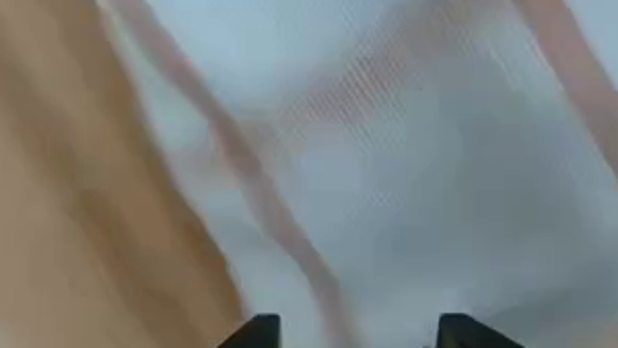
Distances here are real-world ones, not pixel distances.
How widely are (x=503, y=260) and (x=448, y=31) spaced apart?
4.7cm

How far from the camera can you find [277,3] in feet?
0.437

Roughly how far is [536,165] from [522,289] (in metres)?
0.027

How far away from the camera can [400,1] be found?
0.127 meters

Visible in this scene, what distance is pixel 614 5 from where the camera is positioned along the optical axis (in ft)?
0.396

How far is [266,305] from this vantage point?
0.149 meters

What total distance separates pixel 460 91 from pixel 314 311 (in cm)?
5.7

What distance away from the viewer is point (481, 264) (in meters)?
0.136

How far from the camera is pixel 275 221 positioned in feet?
0.470

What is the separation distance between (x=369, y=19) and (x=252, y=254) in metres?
0.056

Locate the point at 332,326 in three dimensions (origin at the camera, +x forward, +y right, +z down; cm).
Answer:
(14.7, 0.5, 3.4)

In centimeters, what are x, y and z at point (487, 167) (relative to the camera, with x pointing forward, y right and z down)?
(13.0, 3.5, -0.1)

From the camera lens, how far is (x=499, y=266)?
0.135 m

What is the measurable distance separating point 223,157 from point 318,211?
23 mm

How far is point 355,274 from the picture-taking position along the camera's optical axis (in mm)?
142

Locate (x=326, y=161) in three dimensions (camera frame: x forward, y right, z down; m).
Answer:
(0.137, 0.004, -0.002)

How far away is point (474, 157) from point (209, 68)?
5.6cm

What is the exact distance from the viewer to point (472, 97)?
12.7 cm
